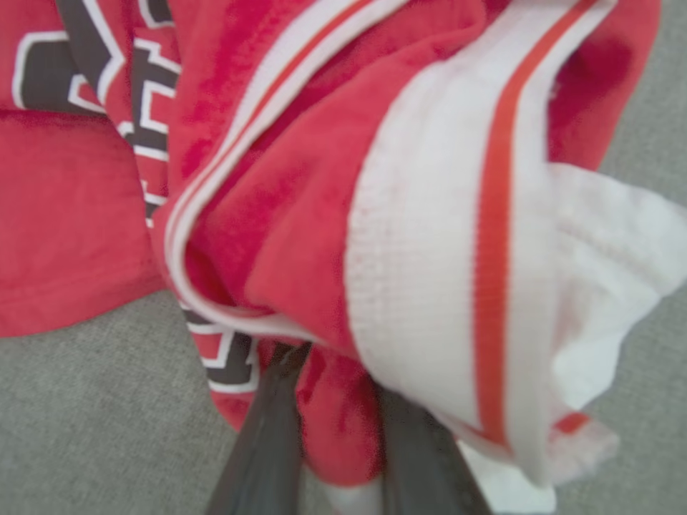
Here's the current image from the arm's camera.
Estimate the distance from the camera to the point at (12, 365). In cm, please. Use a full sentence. Relative to the camera, the point at (12, 365) sits at a depth of 12.8 centimetres.
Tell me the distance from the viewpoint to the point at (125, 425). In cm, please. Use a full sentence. The depth of the point at (125, 425) is 12.1 centimetres.
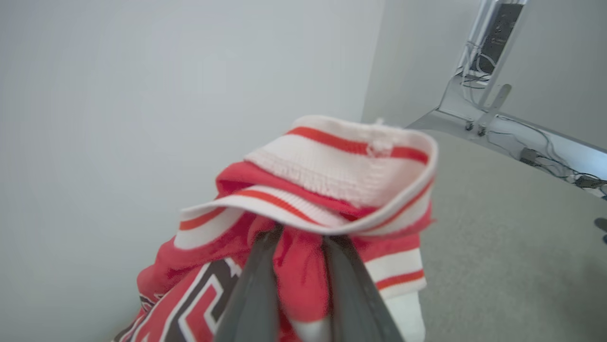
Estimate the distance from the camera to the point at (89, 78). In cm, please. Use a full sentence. Relative to the camera, the point at (89, 78) sits at a depth of 21.4 centimetres.
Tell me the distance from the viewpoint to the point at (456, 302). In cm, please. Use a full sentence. The depth of the point at (456, 302) is 25.3 centimetres.
